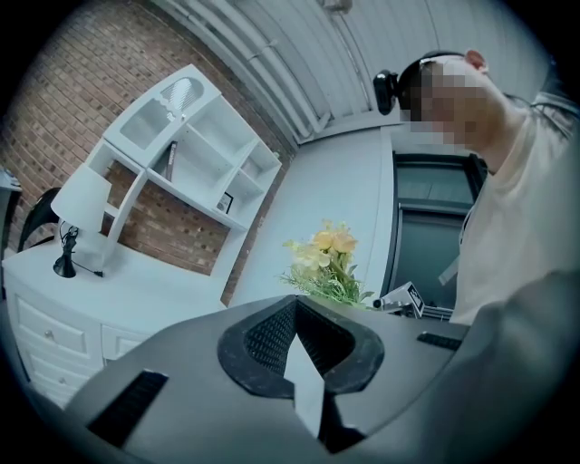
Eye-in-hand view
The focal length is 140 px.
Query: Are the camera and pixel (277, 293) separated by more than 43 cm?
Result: Yes.
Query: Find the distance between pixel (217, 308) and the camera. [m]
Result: 0.759 m, roughly.
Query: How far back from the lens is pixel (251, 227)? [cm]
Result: 130.1 cm from the camera.
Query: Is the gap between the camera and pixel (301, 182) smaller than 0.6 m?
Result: No.
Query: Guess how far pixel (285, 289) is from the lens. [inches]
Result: It's roughly 37.5 in from the lens.
